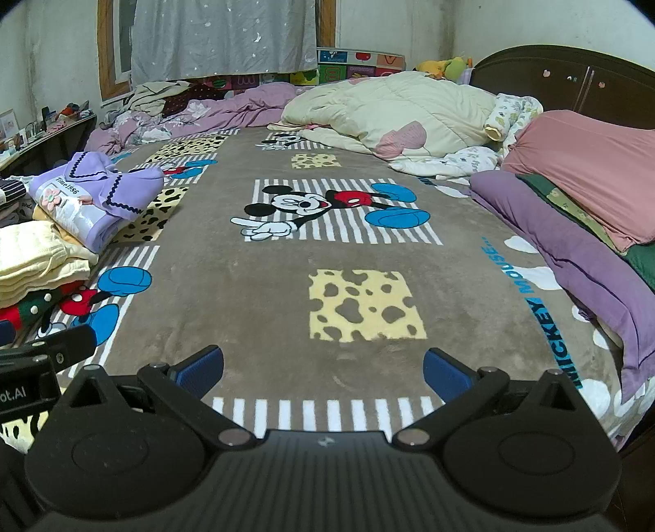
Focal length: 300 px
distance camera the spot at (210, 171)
31.1 inches
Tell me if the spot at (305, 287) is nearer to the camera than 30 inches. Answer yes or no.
yes
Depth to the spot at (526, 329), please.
13.8 inches
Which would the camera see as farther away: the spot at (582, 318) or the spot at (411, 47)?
the spot at (411, 47)
